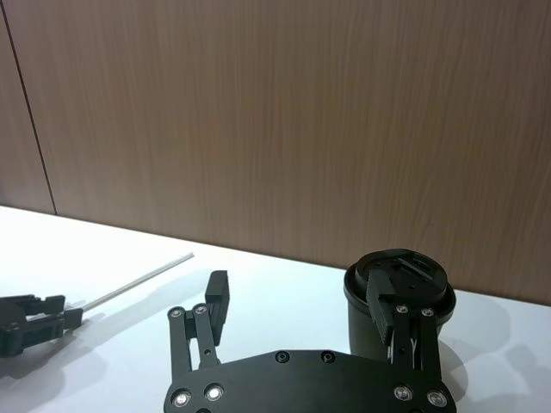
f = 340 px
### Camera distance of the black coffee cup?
26.6 centimetres

